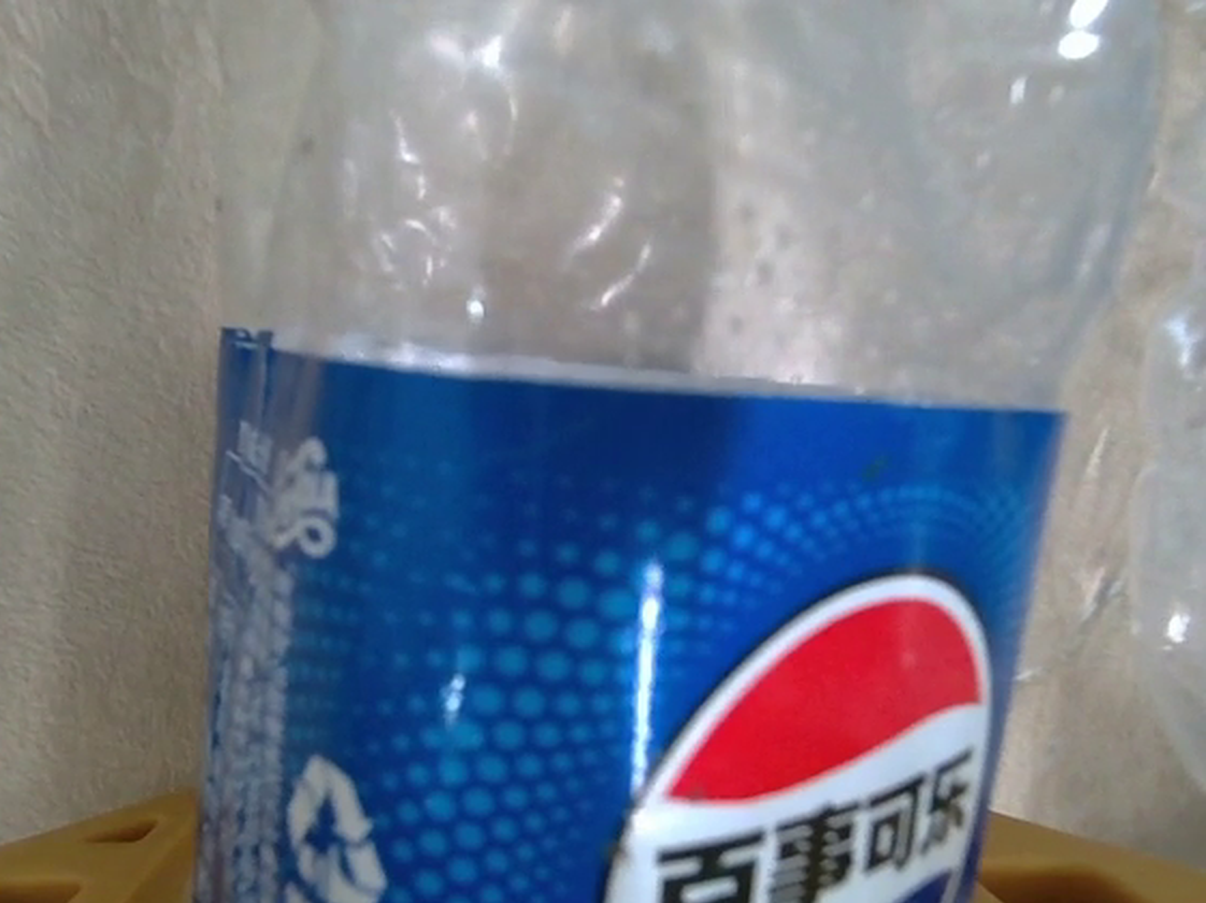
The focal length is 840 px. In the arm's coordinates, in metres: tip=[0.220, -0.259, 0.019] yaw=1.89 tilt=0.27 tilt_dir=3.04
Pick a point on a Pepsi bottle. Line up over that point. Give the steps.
Pepsi bottle: pixel (645, 646)
Where the gripper would land: (511, 793)
Gap right in the image ~ 0.001 m
Gap up in the image ~ 0.036 m
Image right, in the arm's axes = (cos(yaw), sin(yaw)) = (cos(1.89), sin(1.89)) = (-0.314, 0.949)
Image up, in the arm's axes = (-sin(yaw), cos(yaw)) = (-0.949, -0.314)
Move = gap right * image right + gap up * image up = 0.001 * (-0.314, 0.949) + 0.036 * (-0.949, -0.314) = (-0.034, -0.010) m
Target = tip + move = (0.220, -0.259) + (-0.034, -0.010) = (0.186, -0.269) m
Length of the move = sqrt((-0.034)**2 + (-0.010)**2) = 0.035 m
Lined up before the move (within 0.02 m)? 0.035 >= 0.02, so no
